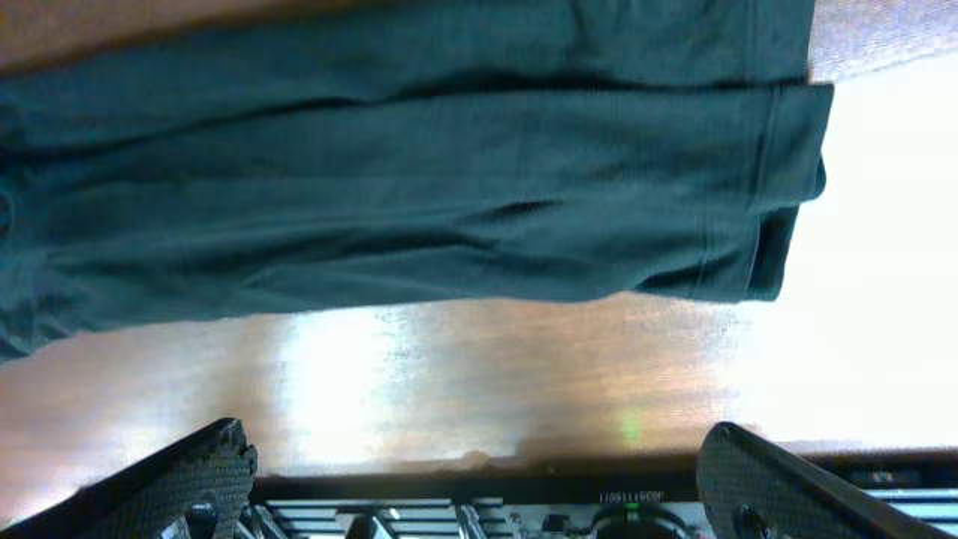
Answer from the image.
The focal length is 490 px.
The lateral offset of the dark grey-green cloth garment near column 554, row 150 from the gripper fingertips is 4 cm right.
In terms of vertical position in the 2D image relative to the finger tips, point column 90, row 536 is further down.
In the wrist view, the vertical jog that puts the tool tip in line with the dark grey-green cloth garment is 3 cm up.
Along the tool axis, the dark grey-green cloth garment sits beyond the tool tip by 16 cm.
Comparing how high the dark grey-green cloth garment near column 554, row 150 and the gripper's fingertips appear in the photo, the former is higher.
